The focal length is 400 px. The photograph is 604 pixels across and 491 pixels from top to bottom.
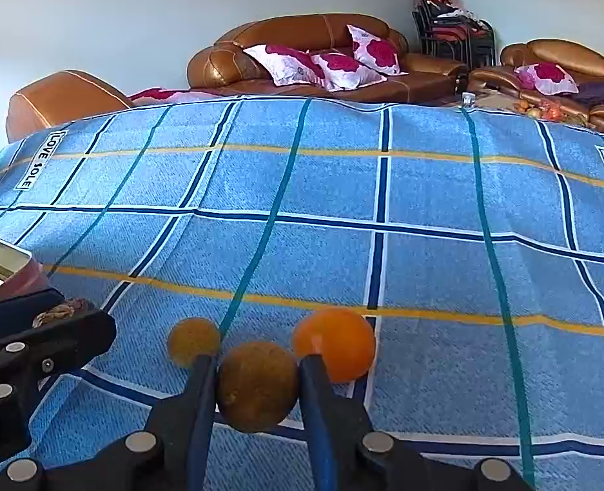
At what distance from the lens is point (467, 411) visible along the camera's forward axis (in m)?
0.155

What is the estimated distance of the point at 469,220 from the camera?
27.4 cm

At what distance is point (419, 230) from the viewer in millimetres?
271

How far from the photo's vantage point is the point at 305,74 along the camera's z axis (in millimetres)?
2153

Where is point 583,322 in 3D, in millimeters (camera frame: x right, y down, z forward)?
(172, 43, 191)

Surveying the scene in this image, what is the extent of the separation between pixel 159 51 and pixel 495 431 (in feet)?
8.658

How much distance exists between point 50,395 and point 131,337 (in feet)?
0.189

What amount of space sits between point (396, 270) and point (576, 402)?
0.135 meters

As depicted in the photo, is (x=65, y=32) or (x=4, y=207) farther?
(x=65, y=32)

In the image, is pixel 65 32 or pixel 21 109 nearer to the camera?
pixel 21 109

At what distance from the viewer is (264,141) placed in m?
0.346

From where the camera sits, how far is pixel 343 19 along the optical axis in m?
2.829

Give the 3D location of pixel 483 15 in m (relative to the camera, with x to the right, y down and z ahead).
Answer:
(1.936, -2.349, 3.268)

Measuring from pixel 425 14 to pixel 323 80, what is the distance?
1.966 meters

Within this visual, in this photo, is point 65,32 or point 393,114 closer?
point 393,114

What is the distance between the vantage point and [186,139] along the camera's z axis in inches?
14.44

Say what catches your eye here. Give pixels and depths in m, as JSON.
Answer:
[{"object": "smaller tan-brown round fruit", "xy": [258, 391], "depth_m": 0.105}, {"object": "blue checked cloth", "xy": [443, 259], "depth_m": 0.245}, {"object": "small brown fruit", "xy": [193, 339], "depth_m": 0.181}, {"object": "orange", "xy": [337, 342], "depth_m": 0.169}]

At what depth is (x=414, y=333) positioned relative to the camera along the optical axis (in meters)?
0.198
